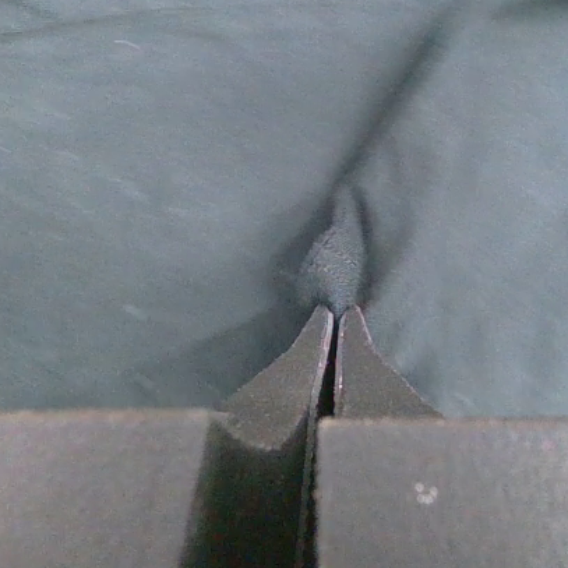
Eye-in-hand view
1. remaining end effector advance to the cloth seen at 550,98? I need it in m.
Close to 0.074 meters.
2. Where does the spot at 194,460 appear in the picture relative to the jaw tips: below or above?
In the picture, the spot at 194,460 is below the jaw tips.
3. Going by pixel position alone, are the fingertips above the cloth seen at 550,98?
No.
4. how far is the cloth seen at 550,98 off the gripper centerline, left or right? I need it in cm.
That's 7.0 centimeters right.
